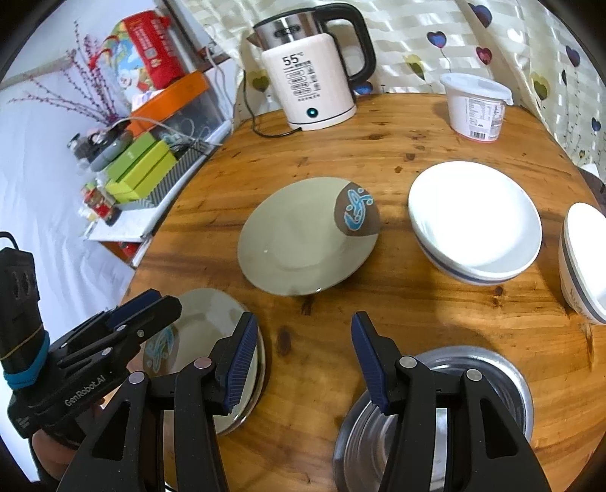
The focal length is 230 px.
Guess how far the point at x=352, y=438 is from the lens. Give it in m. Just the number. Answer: 0.103
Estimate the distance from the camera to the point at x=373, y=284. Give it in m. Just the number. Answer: 0.193
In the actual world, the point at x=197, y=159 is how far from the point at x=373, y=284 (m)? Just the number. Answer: 0.552
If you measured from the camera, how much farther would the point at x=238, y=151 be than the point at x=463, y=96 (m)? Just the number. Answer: 0.238
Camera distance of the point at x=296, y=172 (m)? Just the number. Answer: 0.321
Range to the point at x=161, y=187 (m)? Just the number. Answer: 0.453
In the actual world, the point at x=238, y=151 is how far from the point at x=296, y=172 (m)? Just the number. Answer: 0.199
